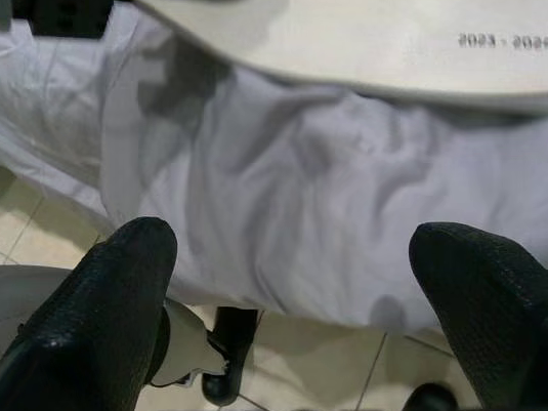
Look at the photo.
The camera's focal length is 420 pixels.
Find the depth of the point at (321, 381). About 63.3 cm.
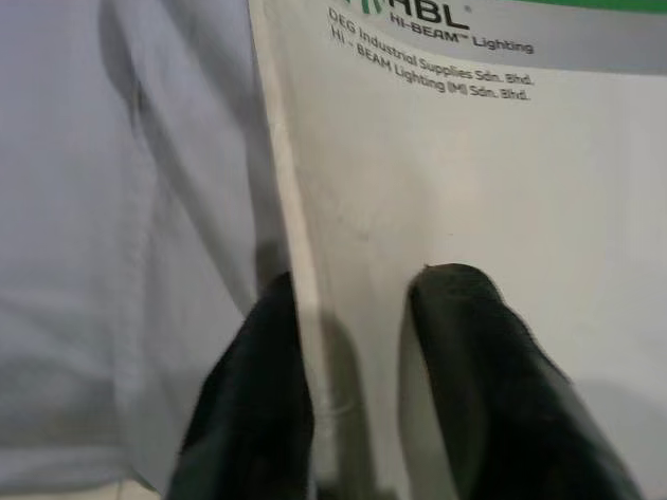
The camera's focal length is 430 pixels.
Find the depth of the point at (112, 149). About 15.2 cm.
